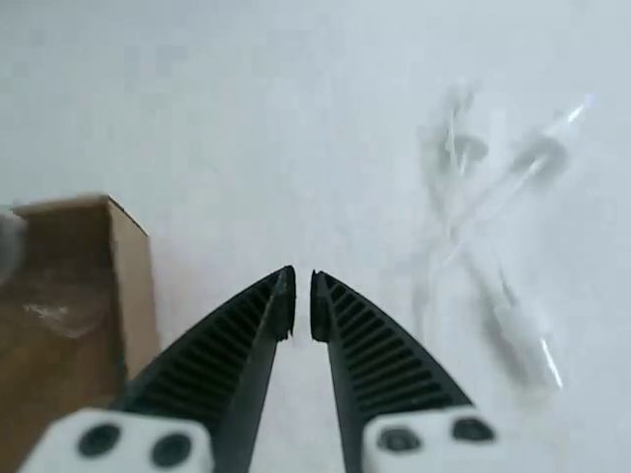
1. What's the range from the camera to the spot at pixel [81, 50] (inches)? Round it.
Seen from the camera, the spot at pixel [81, 50] lies at a depth of 12 inches.
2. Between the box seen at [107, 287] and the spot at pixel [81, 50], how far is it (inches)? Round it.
The distance from the spot at pixel [81, 50] to the box seen at [107, 287] is 6 inches.
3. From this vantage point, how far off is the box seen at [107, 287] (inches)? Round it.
The z-distance from the camera to the box seen at [107, 287] is 10 inches.
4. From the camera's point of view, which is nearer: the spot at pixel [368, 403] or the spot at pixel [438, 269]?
Measured from the camera, the closer of the spot at pixel [368, 403] and the spot at pixel [438, 269] is the spot at pixel [368, 403].
